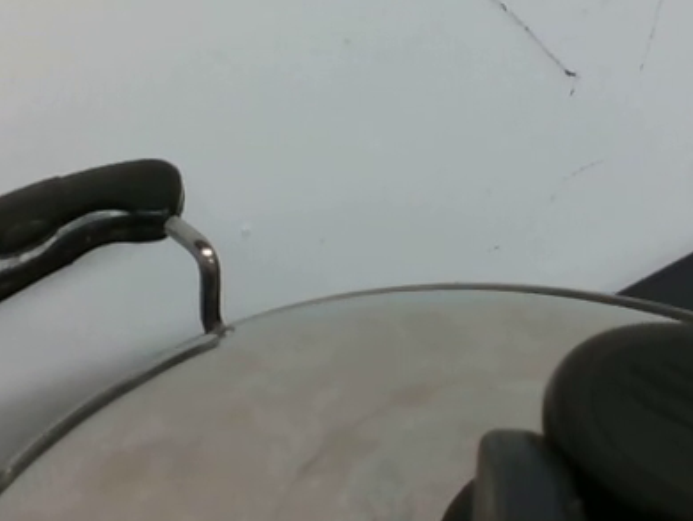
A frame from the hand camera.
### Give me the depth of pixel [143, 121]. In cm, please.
25.8 centimetres

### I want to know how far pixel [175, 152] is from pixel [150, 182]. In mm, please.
36 millimetres

